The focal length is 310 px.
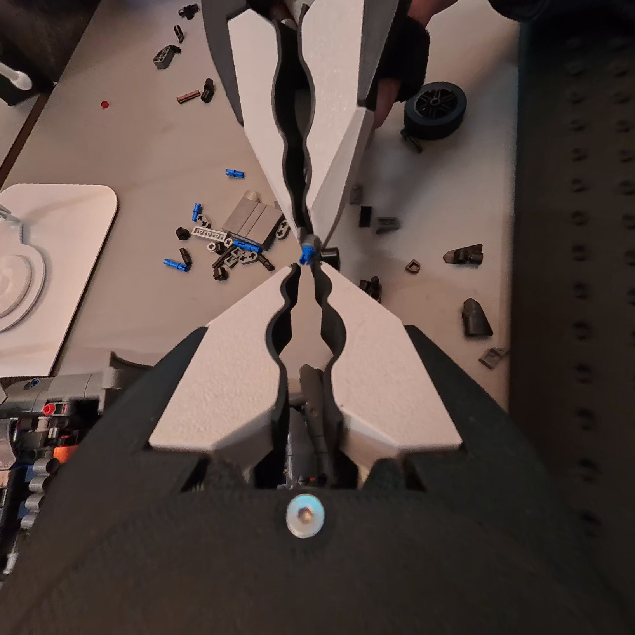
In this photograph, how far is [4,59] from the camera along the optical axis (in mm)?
320

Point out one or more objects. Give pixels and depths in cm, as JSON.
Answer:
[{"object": "black wheel", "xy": [435, 109], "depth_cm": 22.2}, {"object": "white stand", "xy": [36, 268], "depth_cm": 27.2}, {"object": "dark perforated mat", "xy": [601, 289], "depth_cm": 16.7}]

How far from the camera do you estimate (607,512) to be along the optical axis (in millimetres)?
146

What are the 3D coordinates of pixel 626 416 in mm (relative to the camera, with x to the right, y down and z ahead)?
(142, 44, 152)

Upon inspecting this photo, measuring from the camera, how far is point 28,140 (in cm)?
33.9

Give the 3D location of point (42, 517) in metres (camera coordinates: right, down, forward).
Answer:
(-0.047, 0.033, 0.054)

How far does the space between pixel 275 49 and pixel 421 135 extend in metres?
0.148

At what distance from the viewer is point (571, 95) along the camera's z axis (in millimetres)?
195

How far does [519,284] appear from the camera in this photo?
18.6cm

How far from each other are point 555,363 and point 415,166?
0.521 feet

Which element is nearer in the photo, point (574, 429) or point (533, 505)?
point (533, 505)

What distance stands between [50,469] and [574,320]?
0.924 ft

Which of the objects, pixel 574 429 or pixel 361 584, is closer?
pixel 361 584

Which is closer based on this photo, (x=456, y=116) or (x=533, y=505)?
(x=533, y=505)

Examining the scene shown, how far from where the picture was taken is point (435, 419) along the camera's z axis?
7.0 centimetres

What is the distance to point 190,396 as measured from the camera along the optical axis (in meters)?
0.074

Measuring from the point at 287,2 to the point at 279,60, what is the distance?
1.30 inches

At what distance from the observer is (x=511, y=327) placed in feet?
0.613
